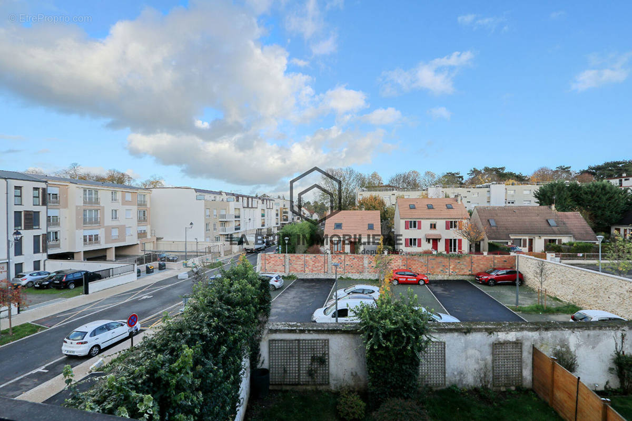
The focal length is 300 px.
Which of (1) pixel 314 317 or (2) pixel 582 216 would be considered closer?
(1) pixel 314 317

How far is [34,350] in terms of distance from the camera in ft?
44.8

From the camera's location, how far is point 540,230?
36094 mm

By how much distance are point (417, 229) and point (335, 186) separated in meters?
20.8

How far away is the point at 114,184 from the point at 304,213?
3703 centimetres

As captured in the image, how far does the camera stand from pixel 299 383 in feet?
28.3

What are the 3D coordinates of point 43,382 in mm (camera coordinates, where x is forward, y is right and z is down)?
(10898, -9853, 6226)

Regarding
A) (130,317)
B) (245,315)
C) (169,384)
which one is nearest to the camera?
(169,384)

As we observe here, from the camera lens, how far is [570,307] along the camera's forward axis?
60.4ft

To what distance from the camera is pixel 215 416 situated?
186 inches

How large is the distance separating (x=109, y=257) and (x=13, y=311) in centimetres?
2159

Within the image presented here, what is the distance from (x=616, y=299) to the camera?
15.8 meters

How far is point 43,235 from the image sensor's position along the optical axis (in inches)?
1196

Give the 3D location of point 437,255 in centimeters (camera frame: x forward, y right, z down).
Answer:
(2734, 1106, 411)

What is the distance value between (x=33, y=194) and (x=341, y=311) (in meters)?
33.3

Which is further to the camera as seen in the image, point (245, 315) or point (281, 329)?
point (281, 329)

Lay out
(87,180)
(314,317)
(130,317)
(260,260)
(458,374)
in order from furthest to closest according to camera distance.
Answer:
1. (87,180)
2. (260,260)
3. (314,317)
4. (130,317)
5. (458,374)

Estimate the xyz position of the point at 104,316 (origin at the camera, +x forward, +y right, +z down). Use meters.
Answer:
(18.27, -12.81, 6.41)

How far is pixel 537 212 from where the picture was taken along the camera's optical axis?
38219mm

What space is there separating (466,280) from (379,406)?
22.6 m

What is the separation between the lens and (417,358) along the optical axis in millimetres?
7477

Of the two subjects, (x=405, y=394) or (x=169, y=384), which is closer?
(x=169, y=384)

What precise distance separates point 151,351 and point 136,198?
149ft
